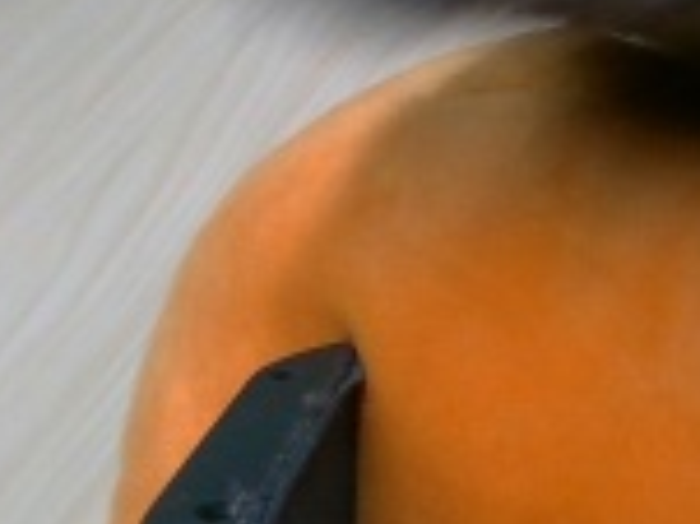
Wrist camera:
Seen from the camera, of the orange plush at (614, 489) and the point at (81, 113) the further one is the point at (81, 113).
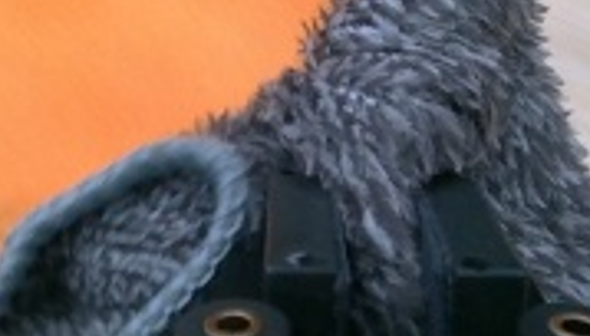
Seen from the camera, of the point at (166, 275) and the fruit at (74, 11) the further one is the fruit at (74, 11).
